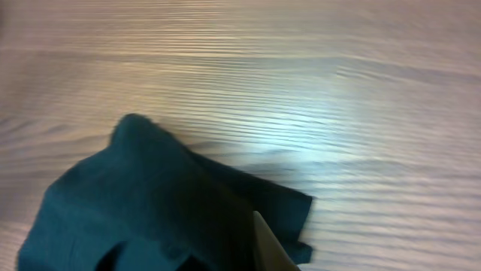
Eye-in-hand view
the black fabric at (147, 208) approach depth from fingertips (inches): 2.7
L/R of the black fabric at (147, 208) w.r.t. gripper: left
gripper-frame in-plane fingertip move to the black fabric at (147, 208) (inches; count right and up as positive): -2.6, -2.1
